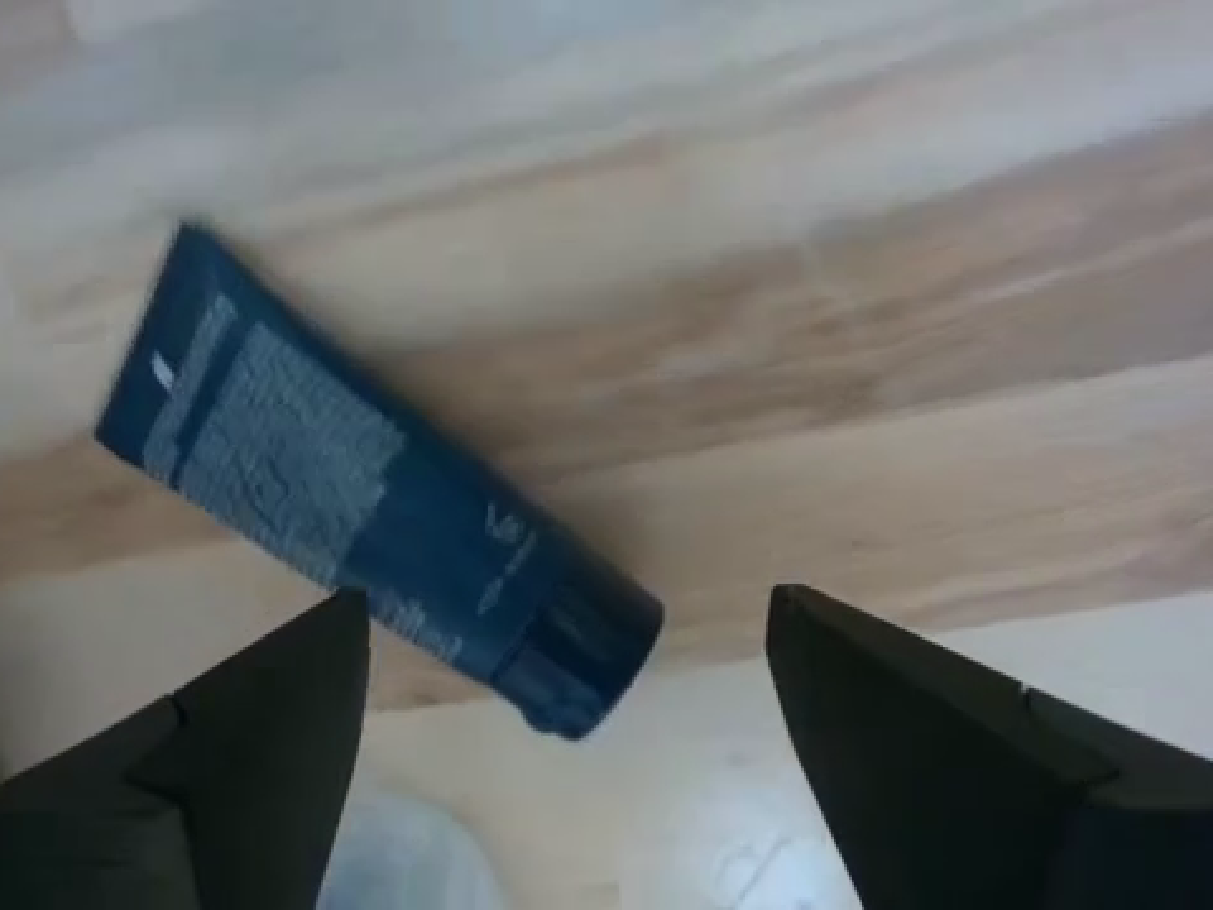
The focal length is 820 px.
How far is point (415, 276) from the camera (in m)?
0.144
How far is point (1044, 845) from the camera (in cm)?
6.0
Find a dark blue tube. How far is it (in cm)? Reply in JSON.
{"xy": [367, 516], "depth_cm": 14.1}
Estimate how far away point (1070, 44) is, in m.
0.122
